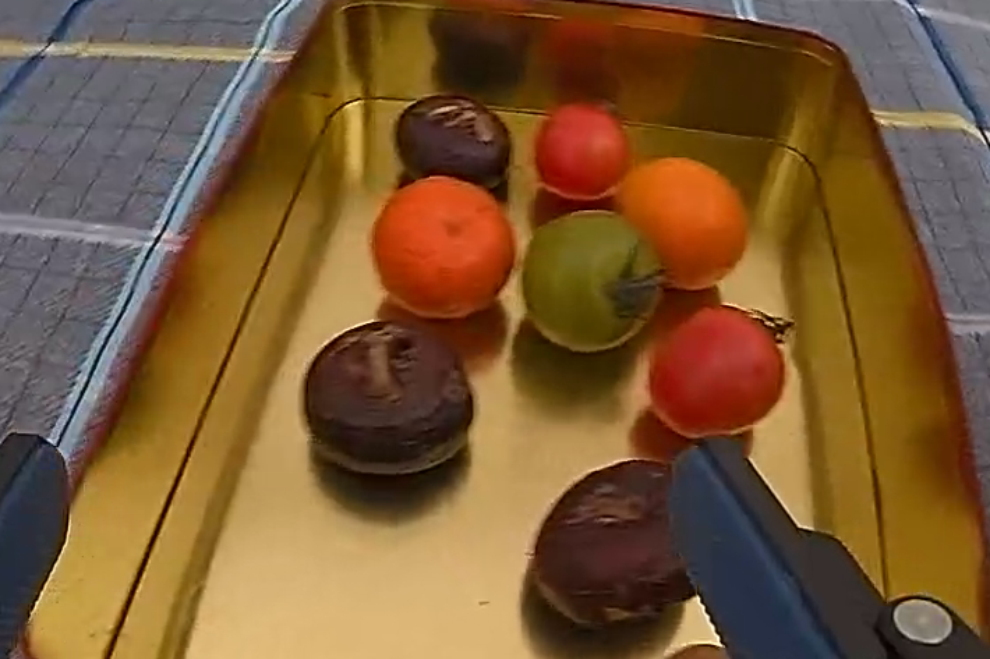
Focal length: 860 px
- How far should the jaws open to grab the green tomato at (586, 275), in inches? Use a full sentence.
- The true width of the green tomato at (586, 275) is 1.4 inches.
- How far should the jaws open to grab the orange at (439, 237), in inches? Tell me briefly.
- The true width of the orange at (439, 237) is 1.4 inches.
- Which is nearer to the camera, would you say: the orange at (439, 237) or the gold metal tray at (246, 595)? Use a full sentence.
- Checking the orange at (439, 237) against the gold metal tray at (246, 595), the one with less depth is the gold metal tray.
